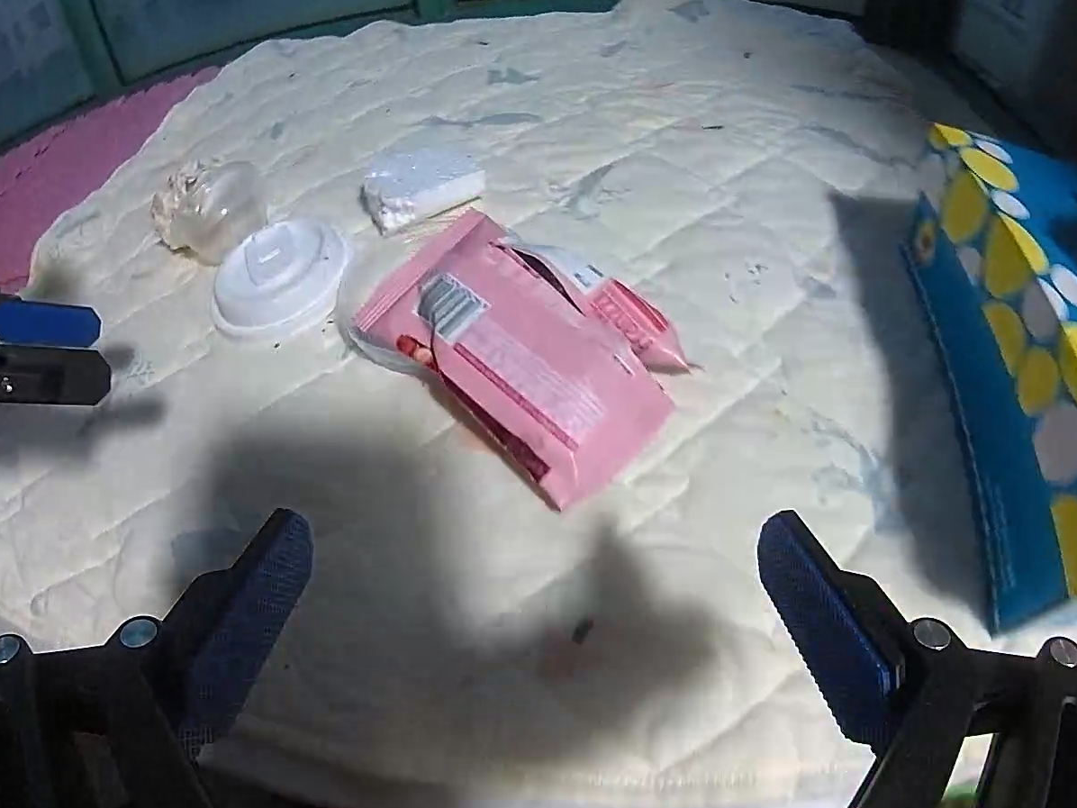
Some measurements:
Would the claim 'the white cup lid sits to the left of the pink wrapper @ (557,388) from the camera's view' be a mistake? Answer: No
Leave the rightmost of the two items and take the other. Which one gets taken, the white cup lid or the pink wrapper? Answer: The white cup lid
